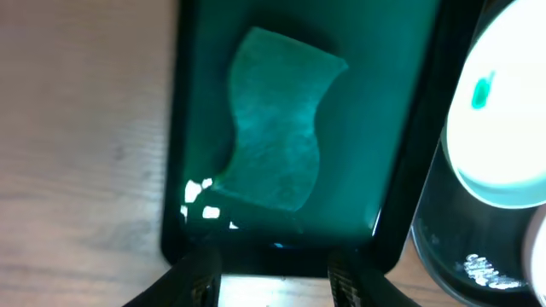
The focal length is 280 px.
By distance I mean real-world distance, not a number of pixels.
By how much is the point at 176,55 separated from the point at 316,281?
0.775 ft

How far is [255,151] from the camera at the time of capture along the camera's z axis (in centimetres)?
19.2

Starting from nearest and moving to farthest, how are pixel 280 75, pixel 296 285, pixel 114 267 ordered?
pixel 280 75 → pixel 114 267 → pixel 296 285

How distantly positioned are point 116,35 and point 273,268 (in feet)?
0.665

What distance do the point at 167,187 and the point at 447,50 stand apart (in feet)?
0.728

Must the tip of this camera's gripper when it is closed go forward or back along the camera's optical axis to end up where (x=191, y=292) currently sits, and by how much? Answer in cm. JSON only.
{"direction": "back", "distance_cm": 3.0}

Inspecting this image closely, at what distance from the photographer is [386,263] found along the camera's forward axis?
23.0 centimetres

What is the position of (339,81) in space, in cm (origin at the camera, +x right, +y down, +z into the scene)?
(4.9, -5.6, 21.4)

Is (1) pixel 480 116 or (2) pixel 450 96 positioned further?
(1) pixel 480 116

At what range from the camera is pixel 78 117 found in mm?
196

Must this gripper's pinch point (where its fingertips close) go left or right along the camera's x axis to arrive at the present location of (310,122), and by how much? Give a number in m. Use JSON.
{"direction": "right", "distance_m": 0.026}

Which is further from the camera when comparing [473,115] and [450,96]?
[473,115]

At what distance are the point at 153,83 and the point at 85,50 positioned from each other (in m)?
0.047

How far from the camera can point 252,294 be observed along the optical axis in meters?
0.262

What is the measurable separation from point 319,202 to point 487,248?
0.199 m

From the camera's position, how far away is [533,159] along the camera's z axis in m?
0.255

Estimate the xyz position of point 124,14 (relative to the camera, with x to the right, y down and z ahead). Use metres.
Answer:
(-0.101, -0.093, 0.182)

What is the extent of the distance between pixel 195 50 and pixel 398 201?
198mm

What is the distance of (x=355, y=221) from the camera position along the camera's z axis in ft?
0.820

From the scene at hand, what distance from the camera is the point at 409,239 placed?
27.3 cm

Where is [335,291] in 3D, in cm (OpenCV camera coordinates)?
(1.9, 4.3, 8.6)

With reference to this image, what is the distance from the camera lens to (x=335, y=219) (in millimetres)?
247

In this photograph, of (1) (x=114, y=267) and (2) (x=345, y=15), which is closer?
(2) (x=345, y=15)

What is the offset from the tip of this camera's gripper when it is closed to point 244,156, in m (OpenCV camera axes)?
(-0.021, -0.032, 0.097)

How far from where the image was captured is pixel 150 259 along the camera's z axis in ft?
0.773

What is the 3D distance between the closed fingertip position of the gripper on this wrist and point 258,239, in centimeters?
15.1

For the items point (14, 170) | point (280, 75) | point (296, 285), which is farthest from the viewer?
point (296, 285)
